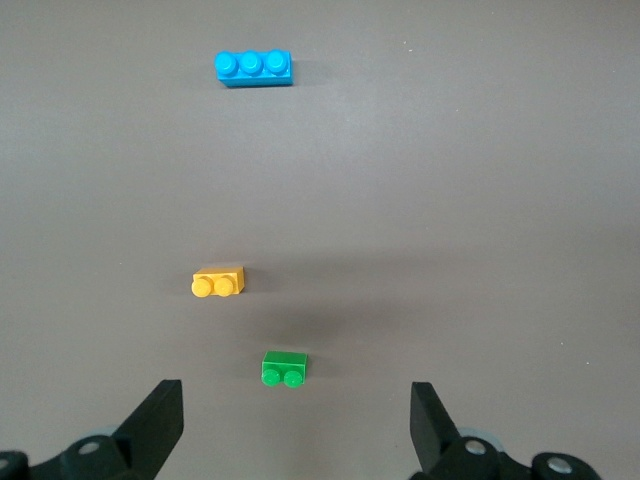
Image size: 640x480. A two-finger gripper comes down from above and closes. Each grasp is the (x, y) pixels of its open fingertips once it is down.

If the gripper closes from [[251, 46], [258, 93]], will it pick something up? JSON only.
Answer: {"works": true}

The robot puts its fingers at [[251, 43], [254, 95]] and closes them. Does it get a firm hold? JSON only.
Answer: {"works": true}

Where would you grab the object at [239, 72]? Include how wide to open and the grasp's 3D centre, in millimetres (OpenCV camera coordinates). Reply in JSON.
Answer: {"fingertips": [[255, 48], [257, 91]], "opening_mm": 54, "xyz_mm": [-88, -231, 512]}

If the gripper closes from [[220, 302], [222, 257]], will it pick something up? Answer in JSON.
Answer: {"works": true}

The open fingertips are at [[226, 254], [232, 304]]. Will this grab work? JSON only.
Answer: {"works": true}

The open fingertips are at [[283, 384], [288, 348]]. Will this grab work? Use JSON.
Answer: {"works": true}

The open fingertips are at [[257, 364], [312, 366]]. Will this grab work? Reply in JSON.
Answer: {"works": true}

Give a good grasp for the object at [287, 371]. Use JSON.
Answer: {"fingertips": [[257, 365], [313, 366]]}

